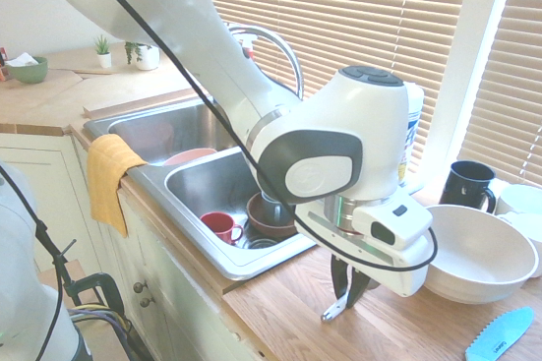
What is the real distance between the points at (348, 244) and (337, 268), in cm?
6.5
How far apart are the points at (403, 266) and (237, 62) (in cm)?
29.3
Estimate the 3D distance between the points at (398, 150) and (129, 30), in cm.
27.7
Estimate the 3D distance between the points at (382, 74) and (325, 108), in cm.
6.5
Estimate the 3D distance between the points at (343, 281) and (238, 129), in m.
0.276
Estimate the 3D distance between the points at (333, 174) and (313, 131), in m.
0.048
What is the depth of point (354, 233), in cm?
47.9
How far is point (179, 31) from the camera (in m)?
0.348
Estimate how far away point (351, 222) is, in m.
0.455
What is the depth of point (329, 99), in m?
0.377
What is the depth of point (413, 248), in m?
0.440
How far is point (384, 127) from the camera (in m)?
0.383
